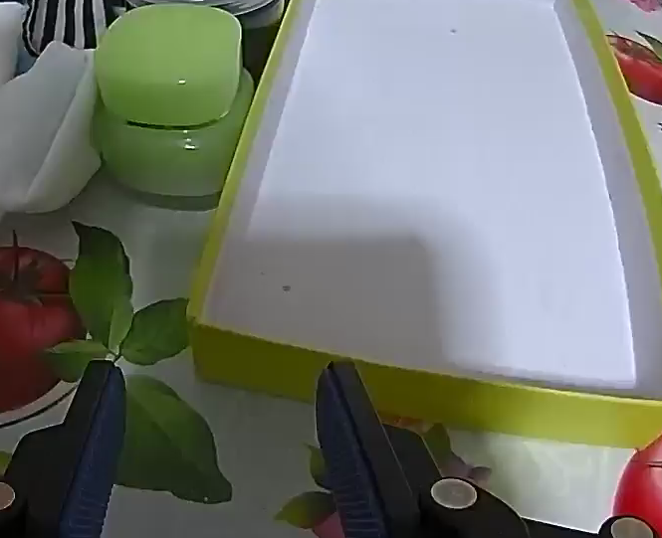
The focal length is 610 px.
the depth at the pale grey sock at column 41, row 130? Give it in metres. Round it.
roughly 0.18 metres

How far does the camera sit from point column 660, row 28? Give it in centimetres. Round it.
roughly 35 centimetres

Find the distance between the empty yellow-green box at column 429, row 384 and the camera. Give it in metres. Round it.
roughly 0.16 metres

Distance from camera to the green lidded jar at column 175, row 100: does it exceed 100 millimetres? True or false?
true

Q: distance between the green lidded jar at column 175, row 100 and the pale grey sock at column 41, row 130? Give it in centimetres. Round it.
roughly 5 centimetres

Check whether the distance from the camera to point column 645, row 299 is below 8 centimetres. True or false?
false

